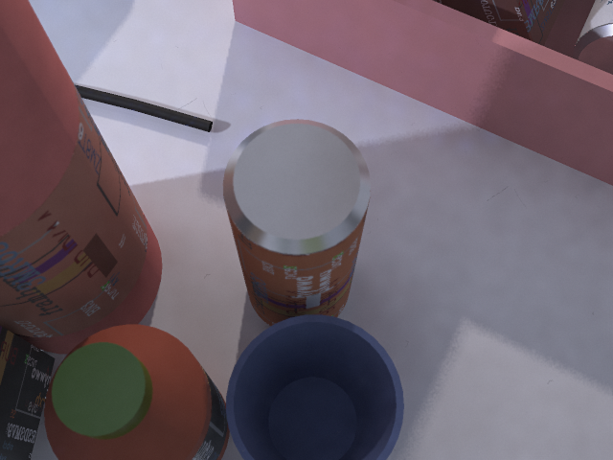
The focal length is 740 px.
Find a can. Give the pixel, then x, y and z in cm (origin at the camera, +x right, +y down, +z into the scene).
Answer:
[297,217], at (-0.3, -0.4, 25.6)

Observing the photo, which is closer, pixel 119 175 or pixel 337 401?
pixel 119 175

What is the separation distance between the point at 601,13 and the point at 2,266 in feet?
1.036

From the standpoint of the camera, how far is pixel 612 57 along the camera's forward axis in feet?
1.273

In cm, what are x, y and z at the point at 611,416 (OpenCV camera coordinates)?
(15.0, 9.2, 36.4)

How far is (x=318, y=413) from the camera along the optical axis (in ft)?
1.181

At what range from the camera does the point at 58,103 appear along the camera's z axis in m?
0.225

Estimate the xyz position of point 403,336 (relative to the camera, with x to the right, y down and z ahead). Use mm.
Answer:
(50, 55, 377)

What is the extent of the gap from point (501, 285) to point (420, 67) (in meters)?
0.123

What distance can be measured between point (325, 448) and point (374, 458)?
0.070m

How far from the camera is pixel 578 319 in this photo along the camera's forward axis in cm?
38.1

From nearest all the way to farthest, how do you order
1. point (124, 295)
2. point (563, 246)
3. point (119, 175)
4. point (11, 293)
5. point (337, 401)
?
point (11, 293), point (119, 175), point (124, 295), point (337, 401), point (563, 246)

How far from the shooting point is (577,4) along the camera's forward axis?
1.465 feet

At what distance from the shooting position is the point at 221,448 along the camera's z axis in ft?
1.122

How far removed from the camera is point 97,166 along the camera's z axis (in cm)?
26.6

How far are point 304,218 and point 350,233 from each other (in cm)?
1.7

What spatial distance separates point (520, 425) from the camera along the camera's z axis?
362 mm

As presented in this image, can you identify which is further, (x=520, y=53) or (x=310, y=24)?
(x=310, y=24)
